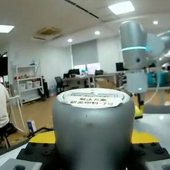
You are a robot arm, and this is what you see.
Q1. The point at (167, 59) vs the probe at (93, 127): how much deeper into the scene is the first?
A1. Roughly 1.25 meters.

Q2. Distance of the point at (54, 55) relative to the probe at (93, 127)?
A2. Roughly 6.01 meters.

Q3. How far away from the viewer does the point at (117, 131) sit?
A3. Roughly 0.06 meters.

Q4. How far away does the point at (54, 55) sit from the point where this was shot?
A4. Roughly 5.73 meters.

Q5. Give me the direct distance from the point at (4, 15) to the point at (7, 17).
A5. Roughly 0.16 meters.

